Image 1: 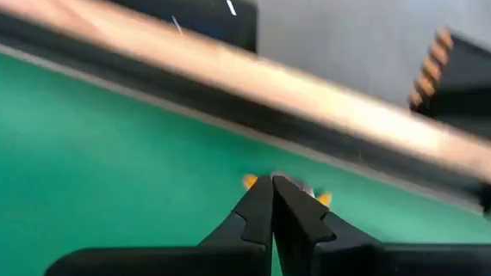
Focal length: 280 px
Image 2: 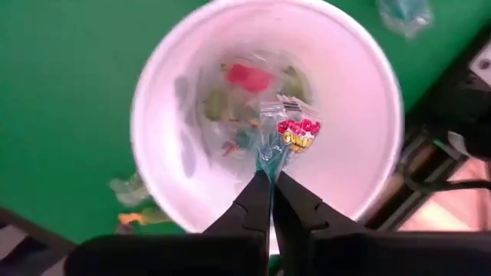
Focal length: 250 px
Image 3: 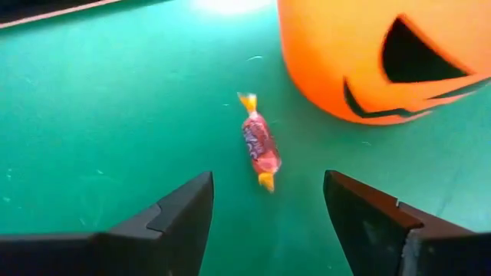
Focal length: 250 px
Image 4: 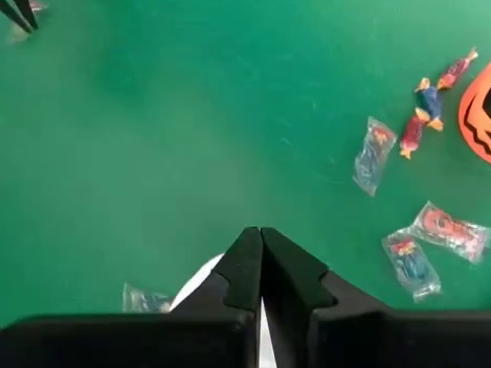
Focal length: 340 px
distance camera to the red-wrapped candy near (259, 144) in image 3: 13.8 cm
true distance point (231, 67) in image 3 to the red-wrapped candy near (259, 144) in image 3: 6.4 cm
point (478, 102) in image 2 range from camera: 18.7 cm
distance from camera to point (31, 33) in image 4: 42.9 cm
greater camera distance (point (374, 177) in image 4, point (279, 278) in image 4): point (374, 177) in image 4
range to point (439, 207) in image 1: 19.6 cm
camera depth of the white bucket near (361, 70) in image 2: 14.9 cm
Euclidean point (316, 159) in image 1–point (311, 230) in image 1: 13.1 cm
